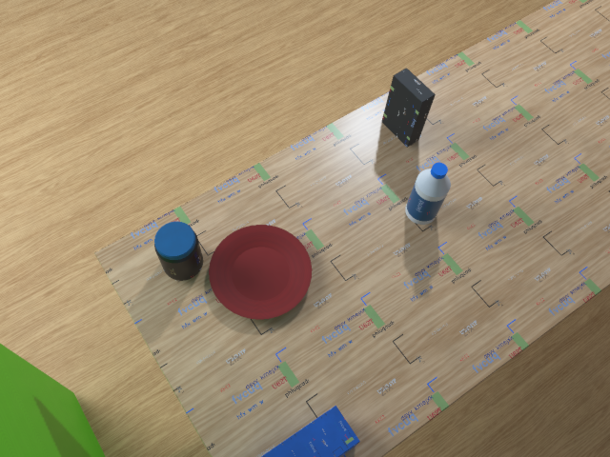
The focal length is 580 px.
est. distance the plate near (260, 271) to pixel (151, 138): 1.18 meters
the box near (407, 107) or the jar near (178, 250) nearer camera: the jar
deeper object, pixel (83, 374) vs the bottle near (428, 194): pixel (83, 374)
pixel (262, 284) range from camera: 1.16 meters
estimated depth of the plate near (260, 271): 1.18 meters
